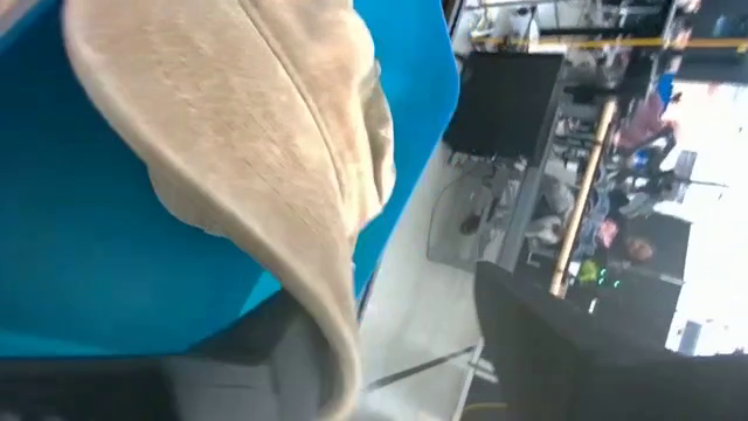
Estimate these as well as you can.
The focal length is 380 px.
How far is the bin near (105, 269) from where the fingertips are?
5.8 in
Give me the side offset to the hat near (234, 129), measured from the fingertips.
1.7 in left
